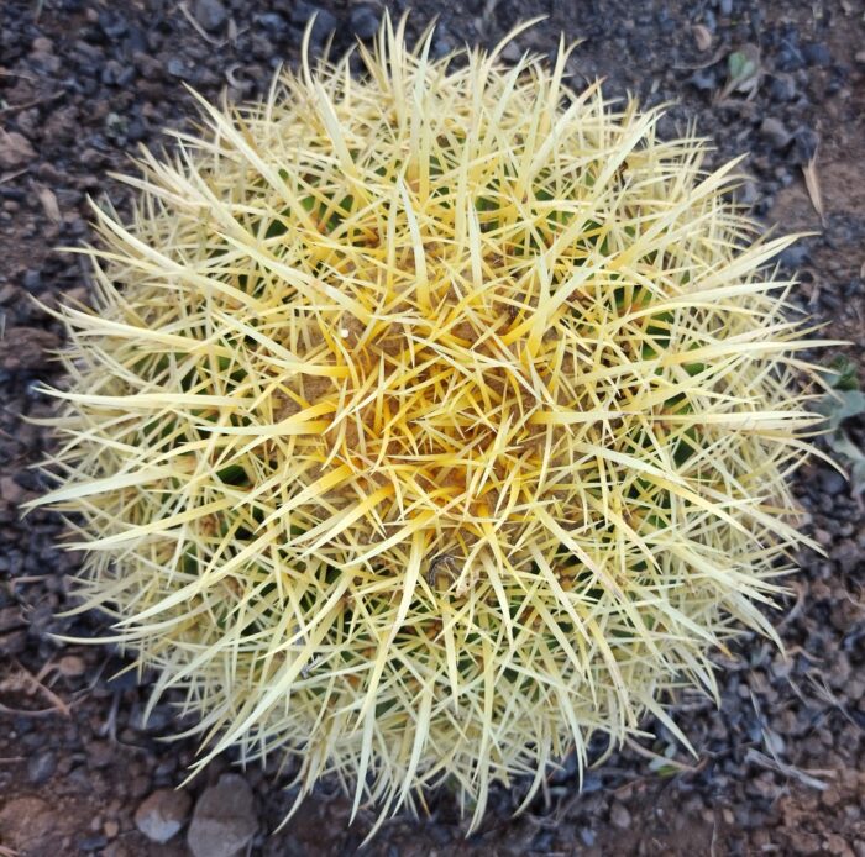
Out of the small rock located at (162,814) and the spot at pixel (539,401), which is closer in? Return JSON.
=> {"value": "spot at pixel (539,401)"}
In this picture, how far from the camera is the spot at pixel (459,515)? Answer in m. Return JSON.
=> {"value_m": 0.410}
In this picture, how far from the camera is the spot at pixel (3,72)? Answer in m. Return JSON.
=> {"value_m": 0.621}
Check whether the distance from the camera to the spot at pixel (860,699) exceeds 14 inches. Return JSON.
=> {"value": true}
